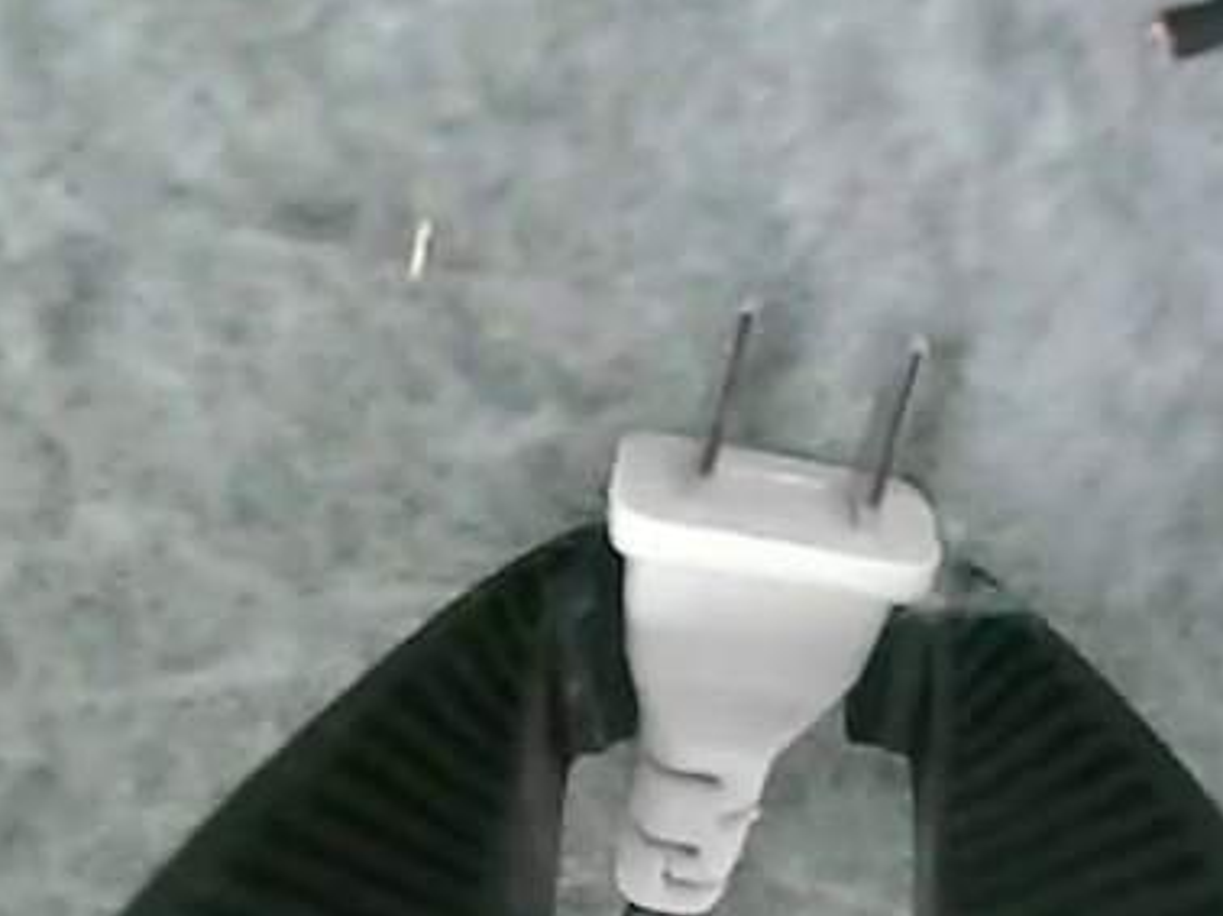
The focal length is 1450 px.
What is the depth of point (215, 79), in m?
0.102
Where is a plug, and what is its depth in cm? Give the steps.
Pixel: (771, 561)
Edge pixels: (625, 614), (893, 607)
Span in pixels = sqrt((893 - 625)^2 + (614 - 607)^2) = 268 px
Physical span ≈ 2.1 cm
Depth = focal length * physical span / span in pixels = 1450 * 2.1 / 268 = 11.4 cm
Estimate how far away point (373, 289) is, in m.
0.109
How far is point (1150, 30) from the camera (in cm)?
10.5
